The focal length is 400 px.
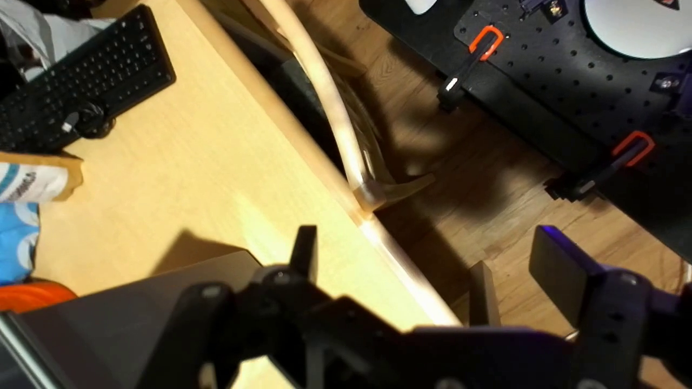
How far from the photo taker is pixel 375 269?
1.910ft

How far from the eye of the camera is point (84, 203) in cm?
73.2

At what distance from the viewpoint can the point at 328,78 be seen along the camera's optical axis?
18.46 inches

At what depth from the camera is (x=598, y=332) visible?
0.283 feet

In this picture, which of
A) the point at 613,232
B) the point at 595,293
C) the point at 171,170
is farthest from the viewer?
the point at 613,232

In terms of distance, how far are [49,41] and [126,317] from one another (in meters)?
0.59

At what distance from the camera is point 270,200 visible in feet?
2.03

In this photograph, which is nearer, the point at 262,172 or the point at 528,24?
the point at 528,24

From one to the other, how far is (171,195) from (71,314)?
0.36 m

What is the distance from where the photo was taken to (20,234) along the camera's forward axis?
74.7cm

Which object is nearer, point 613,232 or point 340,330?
point 340,330

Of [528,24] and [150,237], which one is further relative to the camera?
[150,237]

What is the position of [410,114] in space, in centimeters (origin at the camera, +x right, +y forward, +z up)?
(19.5, 127.4, 25.9)

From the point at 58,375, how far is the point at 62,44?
63.9cm

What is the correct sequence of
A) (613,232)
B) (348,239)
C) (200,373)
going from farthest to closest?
(613,232)
(348,239)
(200,373)

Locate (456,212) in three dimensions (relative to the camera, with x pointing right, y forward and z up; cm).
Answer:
(33.8, 125.7, -5.3)

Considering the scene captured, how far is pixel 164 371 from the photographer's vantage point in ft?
0.27

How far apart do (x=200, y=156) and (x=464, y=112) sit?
33.46 inches

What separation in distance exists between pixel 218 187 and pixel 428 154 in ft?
2.58

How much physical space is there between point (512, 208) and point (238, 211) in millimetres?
881

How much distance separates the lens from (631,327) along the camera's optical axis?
0.288 feet

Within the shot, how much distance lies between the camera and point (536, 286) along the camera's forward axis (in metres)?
1.20

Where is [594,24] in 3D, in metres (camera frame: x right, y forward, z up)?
(0.278, 0.450, 0.195)
